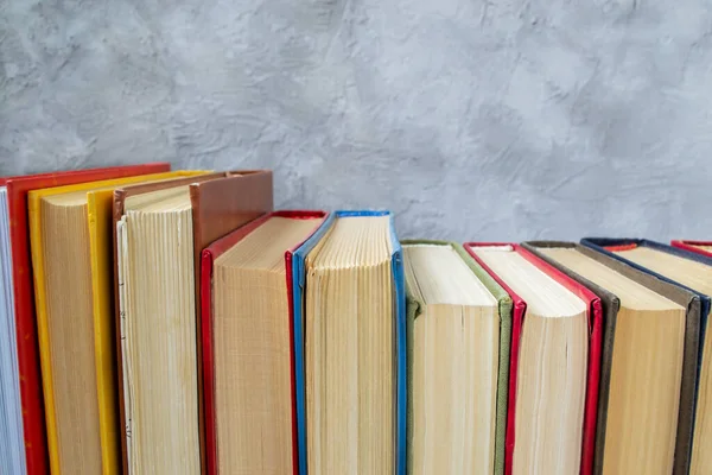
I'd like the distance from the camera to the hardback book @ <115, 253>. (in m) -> Estimated at 0.421 m.
